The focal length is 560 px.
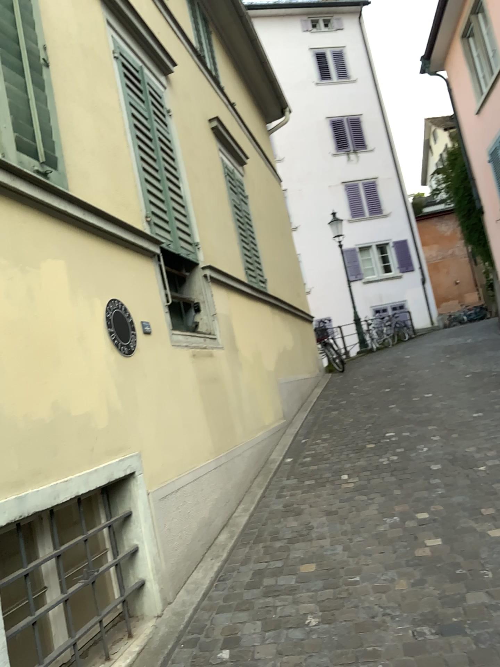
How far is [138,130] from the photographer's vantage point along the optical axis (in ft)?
14.3

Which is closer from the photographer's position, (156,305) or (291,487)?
(156,305)

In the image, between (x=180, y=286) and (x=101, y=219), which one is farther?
(x=180, y=286)

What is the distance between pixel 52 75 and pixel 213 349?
2362mm

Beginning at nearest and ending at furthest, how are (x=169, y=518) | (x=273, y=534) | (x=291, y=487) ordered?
(x=169, y=518) < (x=273, y=534) < (x=291, y=487)

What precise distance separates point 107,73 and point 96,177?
1043 millimetres

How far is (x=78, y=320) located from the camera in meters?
2.83

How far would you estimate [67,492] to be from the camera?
93.3 inches

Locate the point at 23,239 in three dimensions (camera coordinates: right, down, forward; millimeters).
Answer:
(-1041, -420, 2549)

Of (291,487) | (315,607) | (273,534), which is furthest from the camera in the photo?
(291,487)

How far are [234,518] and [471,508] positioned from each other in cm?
163

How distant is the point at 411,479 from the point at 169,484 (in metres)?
1.89

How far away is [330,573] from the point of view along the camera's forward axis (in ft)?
9.84

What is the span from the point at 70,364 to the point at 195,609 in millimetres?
1442

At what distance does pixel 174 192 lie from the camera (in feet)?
16.4

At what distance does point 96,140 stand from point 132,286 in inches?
37.9

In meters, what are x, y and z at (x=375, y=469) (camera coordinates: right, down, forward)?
(1.02, 1.12, 4.56)

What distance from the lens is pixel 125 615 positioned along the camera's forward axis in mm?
2770

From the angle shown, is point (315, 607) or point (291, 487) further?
point (291, 487)

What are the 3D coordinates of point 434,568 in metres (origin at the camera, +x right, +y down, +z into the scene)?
(0.93, 1.20, 2.83)

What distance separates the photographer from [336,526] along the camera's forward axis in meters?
3.59

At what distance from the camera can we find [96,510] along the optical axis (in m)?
2.89

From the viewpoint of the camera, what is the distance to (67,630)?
2.49 m
